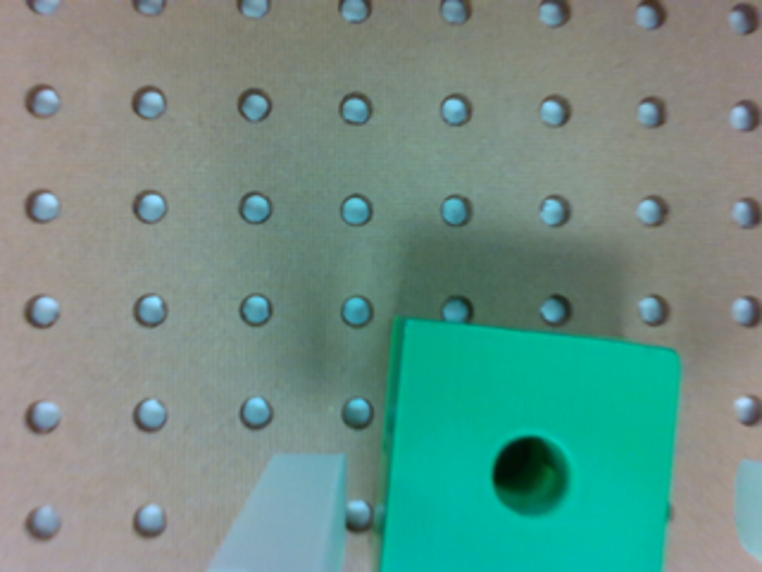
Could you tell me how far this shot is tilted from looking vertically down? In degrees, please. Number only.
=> 4
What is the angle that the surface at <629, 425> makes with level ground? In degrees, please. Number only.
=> 1
